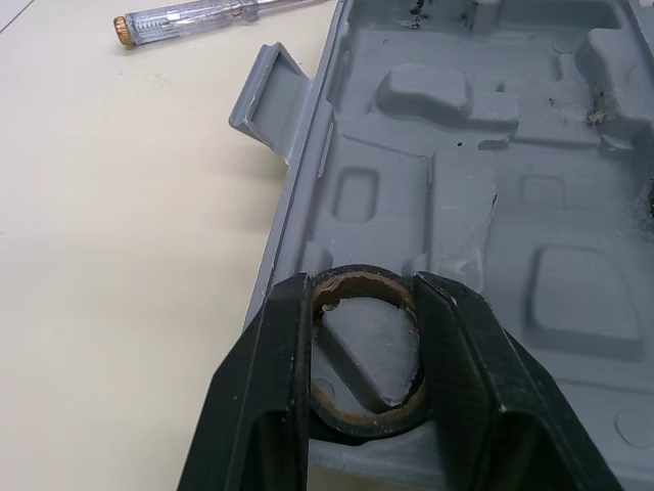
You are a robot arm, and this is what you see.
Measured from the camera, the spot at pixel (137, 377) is 11.4 cm away.
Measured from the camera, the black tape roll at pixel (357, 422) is 8.6 cm away.
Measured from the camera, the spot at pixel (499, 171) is 13.7 cm away.
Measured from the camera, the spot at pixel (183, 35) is 20.7 cm away.
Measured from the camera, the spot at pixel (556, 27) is 17.3 cm away.
